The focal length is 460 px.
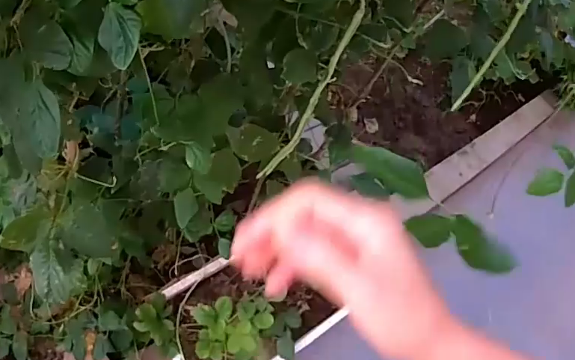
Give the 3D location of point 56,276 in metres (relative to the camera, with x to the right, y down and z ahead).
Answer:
(-0.358, 0.143, 0.637)

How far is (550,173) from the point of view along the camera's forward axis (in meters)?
0.42

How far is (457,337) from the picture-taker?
0.26 metres

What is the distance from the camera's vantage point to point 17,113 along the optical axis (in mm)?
388

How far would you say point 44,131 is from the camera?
1.256 ft

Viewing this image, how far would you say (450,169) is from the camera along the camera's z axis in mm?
1750

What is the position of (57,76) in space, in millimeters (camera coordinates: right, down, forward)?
(-286, -138, 520)

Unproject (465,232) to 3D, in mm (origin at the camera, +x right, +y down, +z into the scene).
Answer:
(195, 53, 474)

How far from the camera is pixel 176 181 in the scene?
758 mm

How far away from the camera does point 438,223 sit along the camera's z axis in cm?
50.6

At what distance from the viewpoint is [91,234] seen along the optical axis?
2.248 ft

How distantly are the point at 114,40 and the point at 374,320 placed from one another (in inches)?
12.20

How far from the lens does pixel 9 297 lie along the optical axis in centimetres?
117.4
